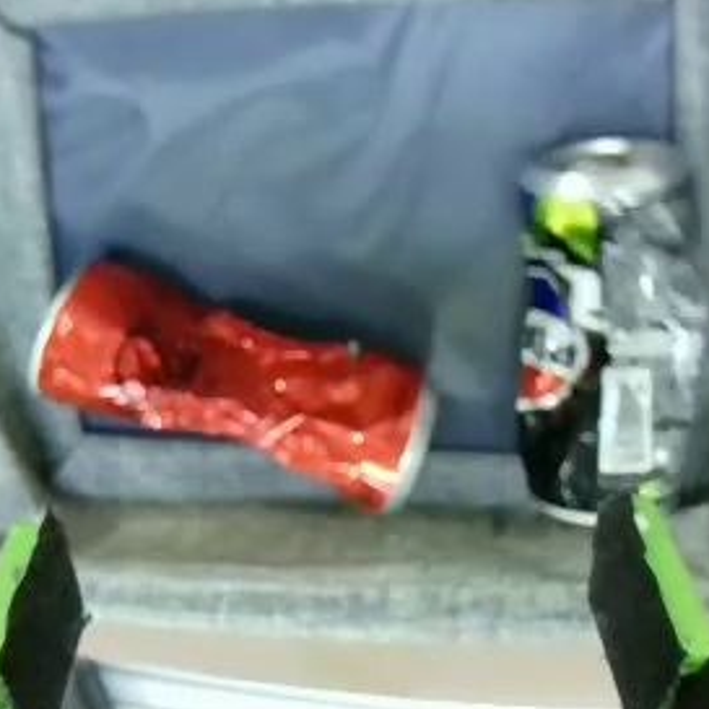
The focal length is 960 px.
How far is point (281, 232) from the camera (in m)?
0.321
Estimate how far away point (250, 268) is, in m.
0.327
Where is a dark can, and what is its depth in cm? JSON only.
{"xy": [603, 323], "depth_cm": 26.8}
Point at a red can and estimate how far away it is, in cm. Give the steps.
Location: (229, 383)
Opposite edges: (47, 319), (423, 447)
Span in pixels = √((423 - 47)² + (447 - 319)²) = 397 px
Actual span ≈ 12.3 cm
Depth = focal length × actual span / span in pixels = 960 × 12.3 / 397 = 29.7 cm
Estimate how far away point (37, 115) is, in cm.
32.2
